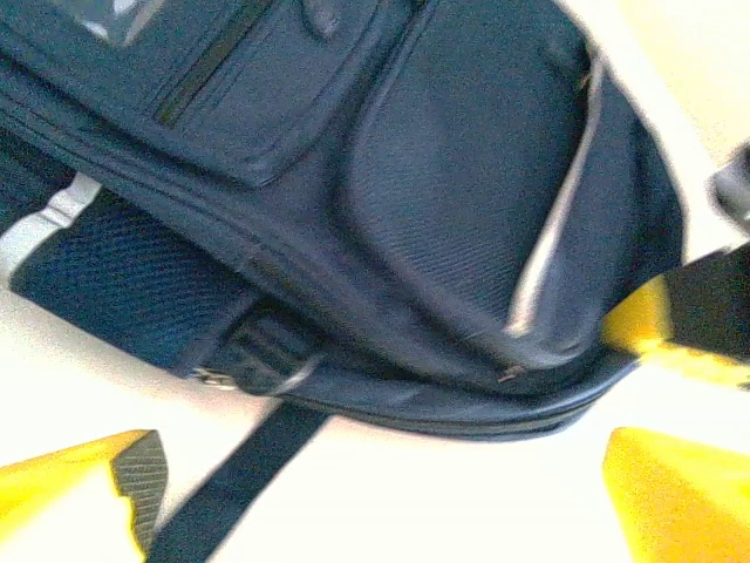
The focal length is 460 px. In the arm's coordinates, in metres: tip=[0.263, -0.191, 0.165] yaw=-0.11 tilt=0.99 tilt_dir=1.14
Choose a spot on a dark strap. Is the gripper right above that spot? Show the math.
Dark strap: pixel (236, 481)
Where the gripper would land: (247, 479)
Offset right in the picture ≈ -0.006 m
Offset up in the picture ≈ -0.002 m
Picture right, in the arm's axes = (cos(yaw), sin(yaw)) = (cos(-0.11), sin(-0.11)) = (0.994, -0.110)
Picture up, in the arm's axes = (-sin(yaw), cos(yaw)) = (0.110, 0.994)
Move = offset right * picture right + offset up * picture up = -0.006 * (0.994, -0.110) + (-0.002) * (0.110, 0.994) = (-0.006, -0.001) m
New position = tip + move = (0.263, -0.191) + (-0.006, -0.001) = (0.257, -0.192) m
Length of the move = sqrt((-0.006)^2 + (-0.001)^2) = 0.006 m
Lined up (within 0.02 m)? 0.006 < 0.02, so yes
